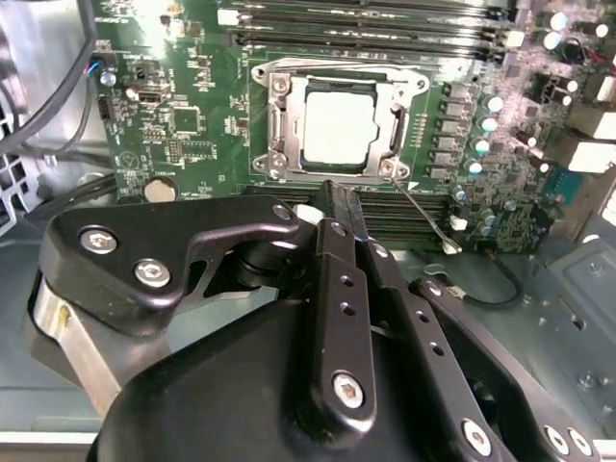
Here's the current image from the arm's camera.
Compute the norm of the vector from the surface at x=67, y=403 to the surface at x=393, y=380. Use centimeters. I get 15.6 centimeters.
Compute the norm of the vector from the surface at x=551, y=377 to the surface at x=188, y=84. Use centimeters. I get 25.7 centimeters.
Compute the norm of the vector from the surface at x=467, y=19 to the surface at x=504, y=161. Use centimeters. I get 9.4 centimeters.
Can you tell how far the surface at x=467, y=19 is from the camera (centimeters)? Roughly 20.3 centimeters.
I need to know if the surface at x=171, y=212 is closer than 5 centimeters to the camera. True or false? false
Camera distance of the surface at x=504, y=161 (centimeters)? 25.0 centimeters or so.
